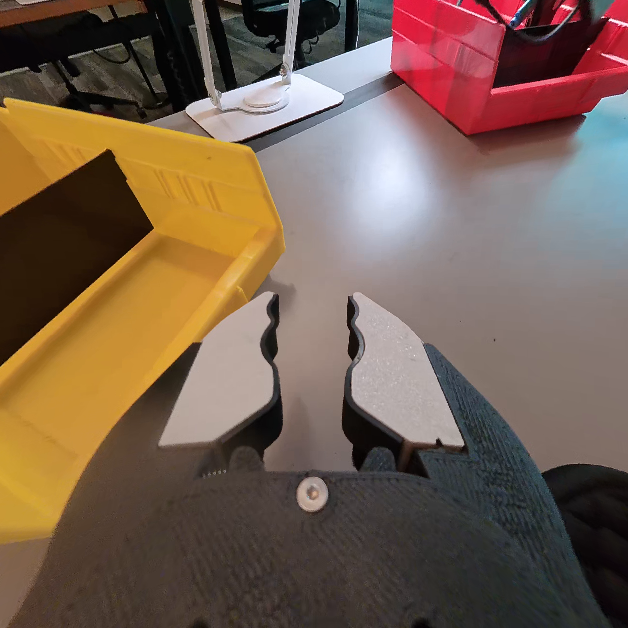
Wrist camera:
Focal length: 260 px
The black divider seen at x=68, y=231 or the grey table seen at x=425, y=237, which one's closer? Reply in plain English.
Between the grey table seen at x=425, y=237 and the black divider seen at x=68, y=231, the one more in the foreground is the black divider.
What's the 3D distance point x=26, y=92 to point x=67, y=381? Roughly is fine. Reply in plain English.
A string stretched from point x=26, y=92 to point x=67, y=381 would measure 385 cm.
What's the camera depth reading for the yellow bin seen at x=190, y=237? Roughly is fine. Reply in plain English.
Seen from the camera, the yellow bin seen at x=190, y=237 lies at a depth of 26 cm.
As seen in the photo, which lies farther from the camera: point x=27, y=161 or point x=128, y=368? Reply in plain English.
Between point x=128, y=368 and point x=27, y=161, the one that lies farther from the camera is point x=27, y=161.
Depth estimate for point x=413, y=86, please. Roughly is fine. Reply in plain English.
From where the picture was taken, point x=413, y=86 is about 43 cm away.
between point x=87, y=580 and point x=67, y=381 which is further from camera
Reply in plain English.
Of the two, point x=87, y=580 and point x=67, y=381, the farther is point x=67, y=381.
